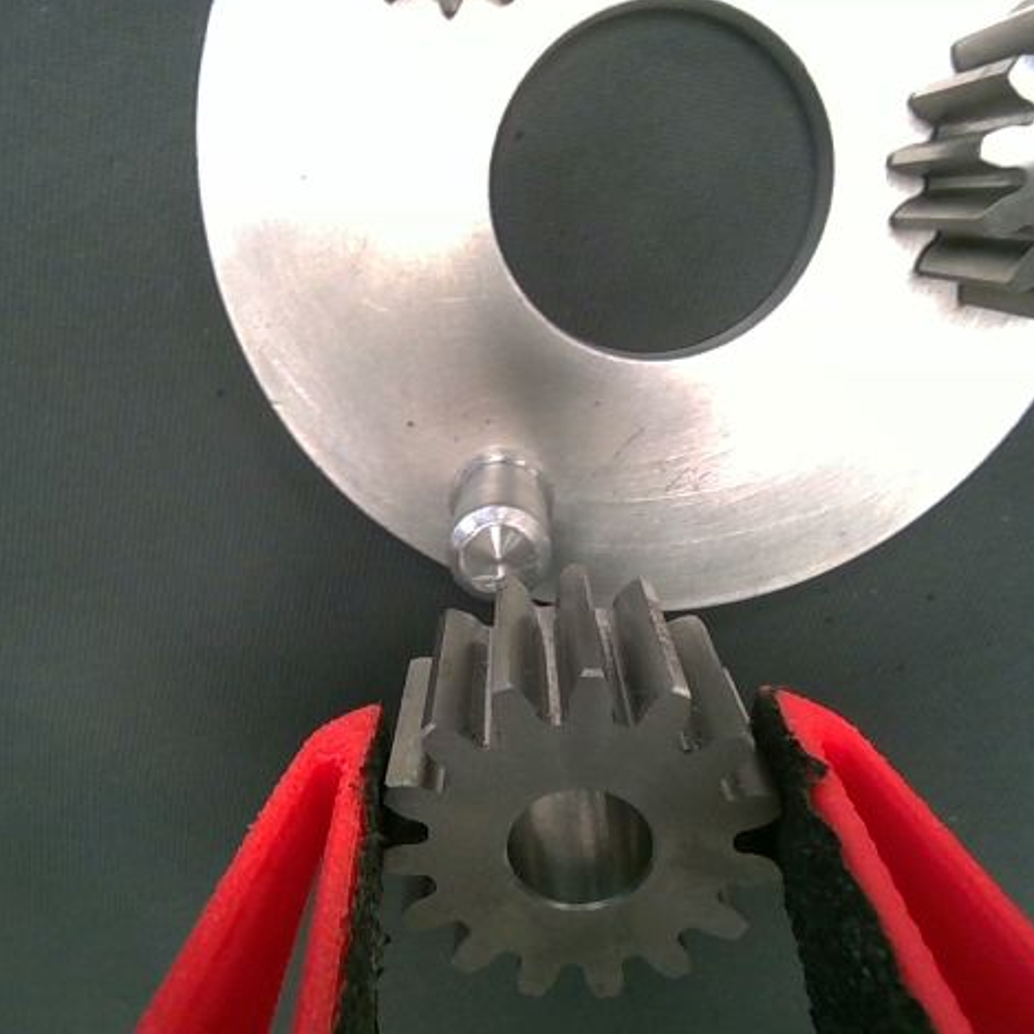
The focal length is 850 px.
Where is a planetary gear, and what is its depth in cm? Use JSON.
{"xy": [574, 763], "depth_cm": 8.2}
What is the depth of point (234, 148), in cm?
12.5
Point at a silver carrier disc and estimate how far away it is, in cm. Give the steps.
Location: (733, 466)
Endpoints: (223, 292), (949, 292)
Span in pixels = 949 - 223 = 726 px
Physical span ~ 11.2 cm
Distance = focal length * physical span / span in pixels = 850 * 11.2 / 726 = 13.1 cm
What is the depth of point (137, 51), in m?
0.126
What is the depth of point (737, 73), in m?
0.125
